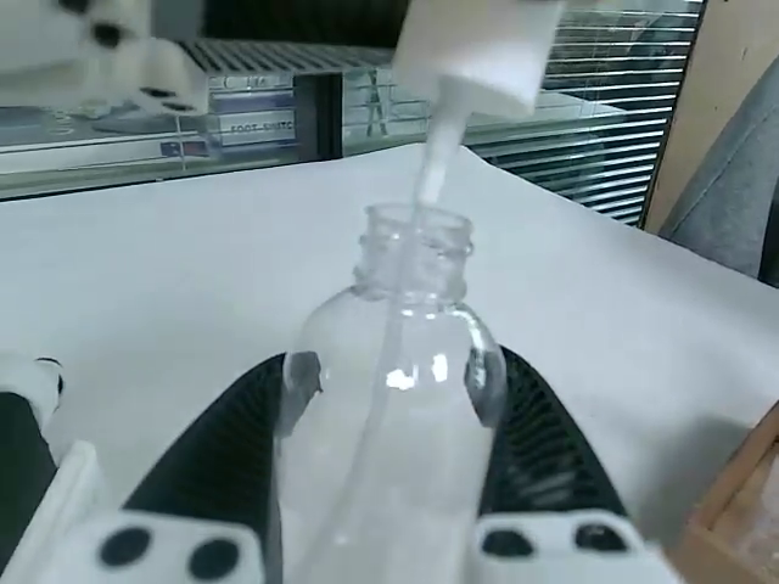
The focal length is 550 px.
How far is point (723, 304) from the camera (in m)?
0.437
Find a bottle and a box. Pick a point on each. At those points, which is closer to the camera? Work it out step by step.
Bottle: pixel (385, 432), depth ≈ 10.6 cm
Box: pixel (728, 546), depth ≈ 18.8 cm
Depths: 10.6 < 18.8
Answer: bottle
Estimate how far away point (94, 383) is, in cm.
32.1
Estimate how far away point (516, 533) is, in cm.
7.7
